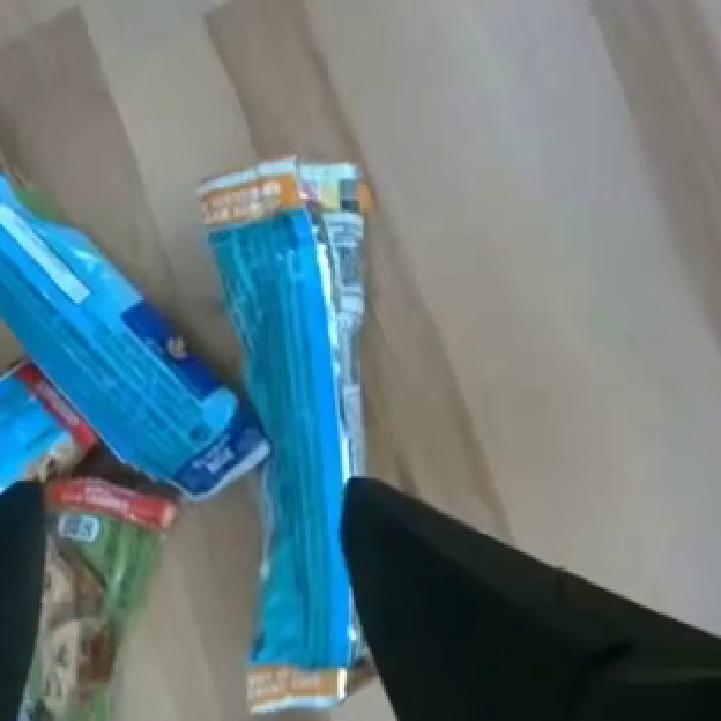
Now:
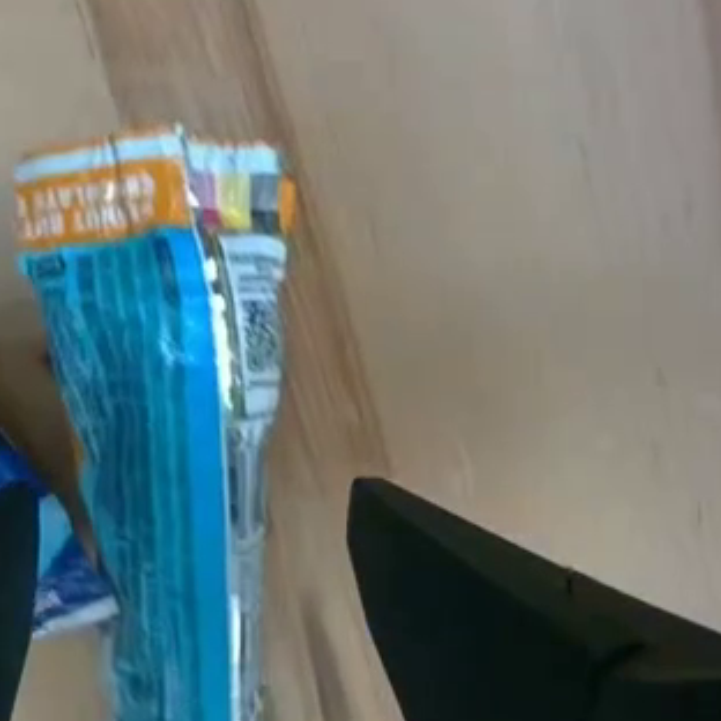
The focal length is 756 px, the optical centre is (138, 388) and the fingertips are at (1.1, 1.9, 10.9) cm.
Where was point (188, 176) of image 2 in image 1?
[300, 183]
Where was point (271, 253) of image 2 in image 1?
[353, 221]
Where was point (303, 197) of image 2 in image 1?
[373, 191]
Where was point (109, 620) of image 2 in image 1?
[263, 460]
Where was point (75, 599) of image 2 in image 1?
[243, 453]
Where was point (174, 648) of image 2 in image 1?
[306, 460]
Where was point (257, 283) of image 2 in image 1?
[345, 236]
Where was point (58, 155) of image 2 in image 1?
[223, 177]
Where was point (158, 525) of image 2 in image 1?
[292, 382]
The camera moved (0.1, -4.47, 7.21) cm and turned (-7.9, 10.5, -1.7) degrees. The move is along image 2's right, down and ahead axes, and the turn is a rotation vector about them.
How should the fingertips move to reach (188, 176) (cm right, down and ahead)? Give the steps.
Same point in image 1: (300, 183)
Lens distortion: small
Without the rotation = (300, 183) rotated by (7.9, -10.5, 1.7) degrees = (171, 75)
Parallax in y = 75 − 176 = -101 px
Pixels from centre = 75 − 388 = -313 px
Depth = (focal length × move down − pixels from centre × move ahead) / parallax = (756 × (-4.47) − (-313) × 7.21) / (-101) = (-3379.32 − (-2256.73)) / (-101) = -1122.59 / (-101) = 11.1 cm
Right of the camera = (x − centre x) × depth / focal length = (188 − 138) × 11.1 / 756 = 0.7 cm
Down from the camera = (y − centre y) × depth / focal length = (176 − 388) × 11.1 / 756 = -3.1 cm
From the fingertips = (right, down, depth) − fingertips = (0.7, -3.1, 11.1) − (1.1, 1.9, 10.9) = (-0.4, -5.0, 0.2) cm
If I closed now, would that point be between the fingertips? no
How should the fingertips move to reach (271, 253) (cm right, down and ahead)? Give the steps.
Same point in image 1: (353, 221)
Lens distortion: small
Without the rotation = (353, 221) rotated by (7.9, -10.5, 1.7) degrees = (221, 120)
Parallax in y = 120 − 253 = -133 px
Pixels from centre = 120 − 388 = -268 px
Depth = (focal length × move down − pixels from centre × move ahead) / parallax = (756 × (-4.47) − (-268) × 7.21) / (-133) = (-3379.32 − (-1932.28)) / (-133) = -1447.04 / (-133) = 10.9 cm
Right of the camera = (x − centre x) × depth / focal length = (271 − 138) × 10.9 / 756 = 1.9 cm
Down from the camera = (y − centre y) × depth / focal length = (253 − 388) × 10.9 / 756 = -1.9 cm
From the fingertips = (right, down, depth) − fingertips = (1.9, -1.9, 10.9) − (1.1, 1.9, 10.9) = (0.8, -3.8, 0.0) cm
If I closed now, would that point be between the fingertips? no
